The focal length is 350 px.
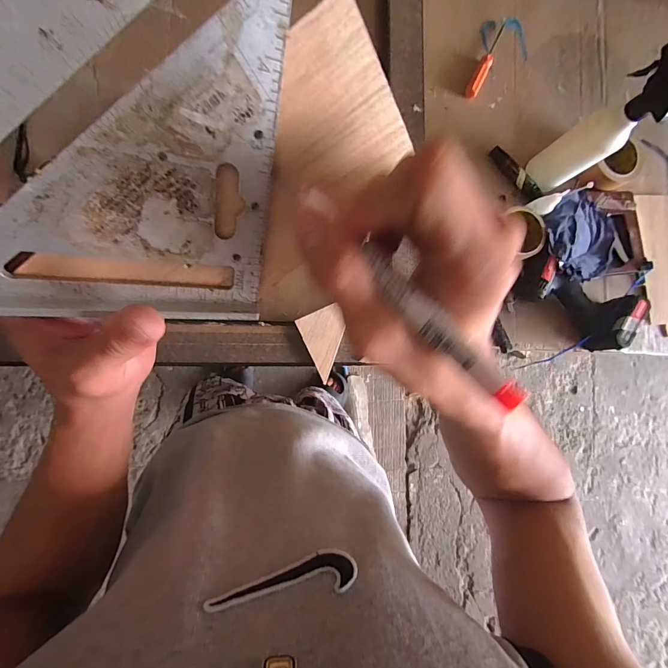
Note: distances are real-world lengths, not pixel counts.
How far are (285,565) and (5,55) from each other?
0.246 metres

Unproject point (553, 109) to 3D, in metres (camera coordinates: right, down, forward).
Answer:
(0.431, -0.441, 0.696)

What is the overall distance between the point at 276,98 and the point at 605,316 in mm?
715

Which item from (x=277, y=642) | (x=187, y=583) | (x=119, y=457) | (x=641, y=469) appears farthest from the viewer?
(x=641, y=469)

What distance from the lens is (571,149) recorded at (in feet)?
1.890

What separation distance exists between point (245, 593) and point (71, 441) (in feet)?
0.448

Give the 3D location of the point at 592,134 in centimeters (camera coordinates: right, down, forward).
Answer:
(39.1, -30.2, 53.7)

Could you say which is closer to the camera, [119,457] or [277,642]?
[277,642]

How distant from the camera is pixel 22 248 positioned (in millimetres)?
140

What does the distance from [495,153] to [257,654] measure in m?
0.775

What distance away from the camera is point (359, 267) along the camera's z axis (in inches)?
4.78

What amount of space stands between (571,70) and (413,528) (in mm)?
1466

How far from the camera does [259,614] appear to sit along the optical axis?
17.3 centimetres

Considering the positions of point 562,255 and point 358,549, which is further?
point 562,255

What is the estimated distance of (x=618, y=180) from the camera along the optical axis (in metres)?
0.662

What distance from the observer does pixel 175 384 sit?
1.325 m

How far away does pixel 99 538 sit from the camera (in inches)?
10.62

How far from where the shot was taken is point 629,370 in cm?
158.4

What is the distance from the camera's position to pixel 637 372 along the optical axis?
5.226 ft

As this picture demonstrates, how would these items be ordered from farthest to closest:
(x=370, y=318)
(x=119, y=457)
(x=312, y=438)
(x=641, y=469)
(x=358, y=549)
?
(x=641, y=469) → (x=312, y=438) → (x=119, y=457) → (x=358, y=549) → (x=370, y=318)

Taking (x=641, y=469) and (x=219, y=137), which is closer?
(x=219, y=137)

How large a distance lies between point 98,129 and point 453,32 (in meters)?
0.800

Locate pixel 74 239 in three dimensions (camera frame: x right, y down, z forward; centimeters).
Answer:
(-10.3, -3.7, 14.1)
